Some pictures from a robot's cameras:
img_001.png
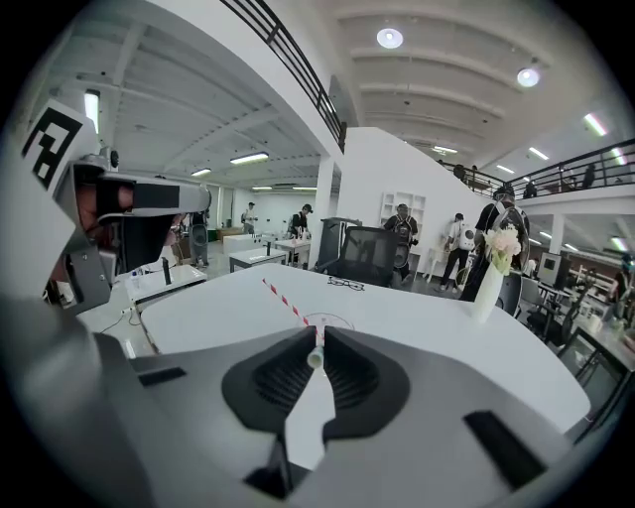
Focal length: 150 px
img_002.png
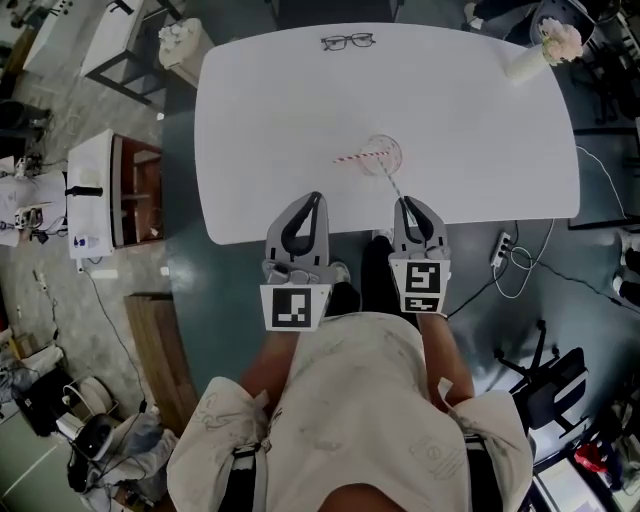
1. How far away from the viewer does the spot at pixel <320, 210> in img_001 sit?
10.6 ft.
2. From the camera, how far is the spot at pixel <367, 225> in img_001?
12.2 ft.
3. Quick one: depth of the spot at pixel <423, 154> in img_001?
9.7 ft.
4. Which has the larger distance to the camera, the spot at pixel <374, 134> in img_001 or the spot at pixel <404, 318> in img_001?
The spot at pixel <374, 134> in img_001.
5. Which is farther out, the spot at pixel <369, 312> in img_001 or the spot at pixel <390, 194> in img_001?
The spot at pixel <390, 194> in img_001.
